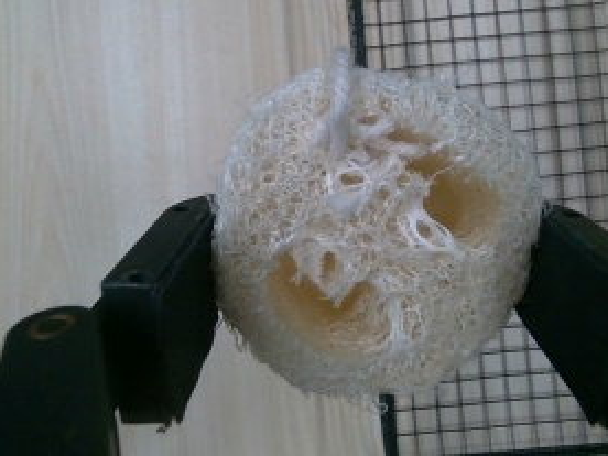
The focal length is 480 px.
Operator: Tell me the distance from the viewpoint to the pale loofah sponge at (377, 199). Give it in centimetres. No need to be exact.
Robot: Approximately 7 centimetres
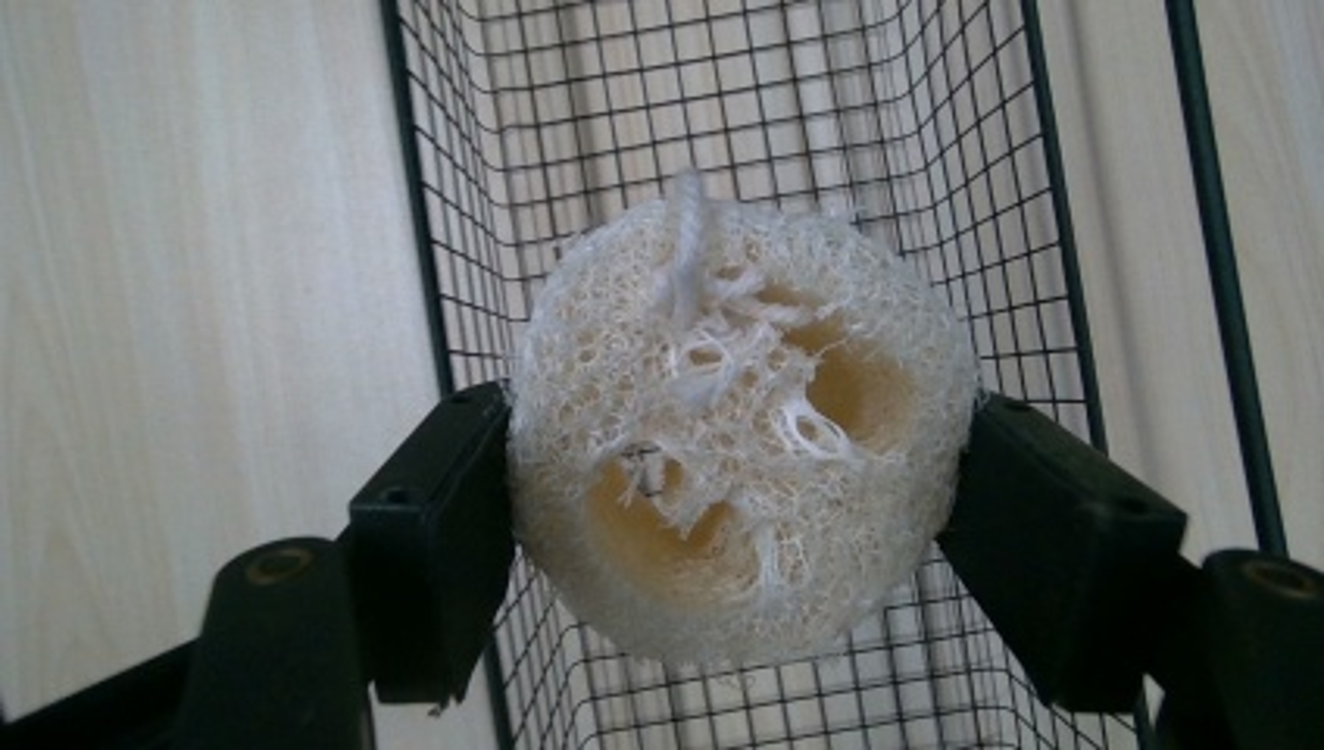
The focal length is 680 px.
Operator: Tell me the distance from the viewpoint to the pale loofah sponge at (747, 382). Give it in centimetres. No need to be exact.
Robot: Approximately 7 centimetres
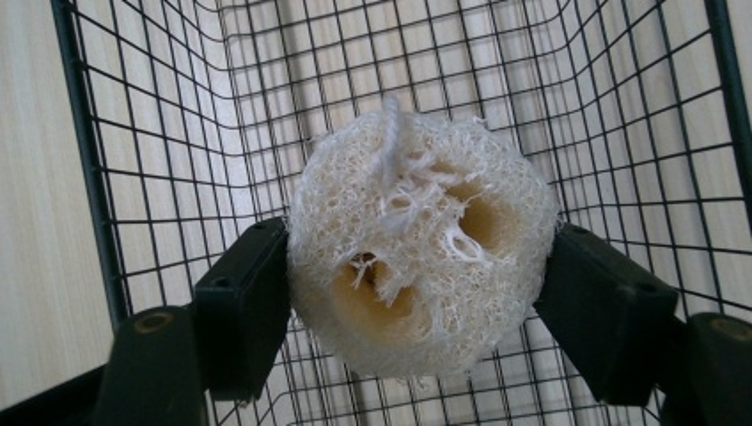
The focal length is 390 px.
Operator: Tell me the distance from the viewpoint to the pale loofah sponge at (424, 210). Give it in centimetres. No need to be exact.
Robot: Approximately 7 centimetres
